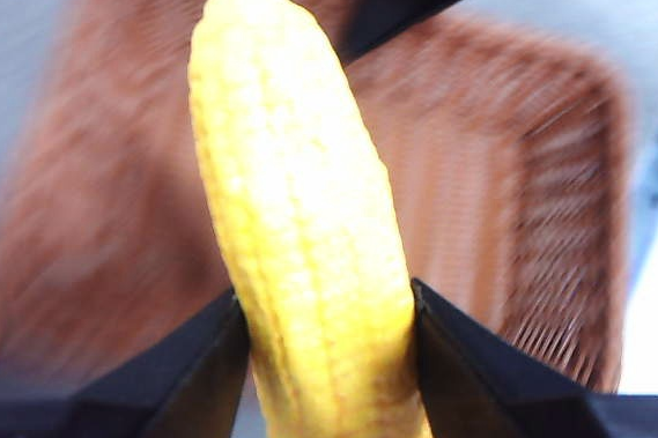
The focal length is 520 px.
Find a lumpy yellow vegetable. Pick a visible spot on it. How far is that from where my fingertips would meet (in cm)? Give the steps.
Where the fingertips would meet: pixel (330, 296), depth ≈ 13.3 cm
Lumpy yellow vegetable: pixel (298, 224), depth ≈ 9.6 cm
Forward = object depth − fingertip depth = 9.6 − 13.3 = -3.7 cm
Right of the fingertips ≈ -0.6 cm
Down from the fingertips ≈ -2.1 cm
Distance = √(forward² + right² + down²) = √((-3.7)² + (-0.6)² + (-2.1)²) = 4.3 cm
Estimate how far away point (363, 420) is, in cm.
10.5
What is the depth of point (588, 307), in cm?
26.2
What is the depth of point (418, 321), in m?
0.106
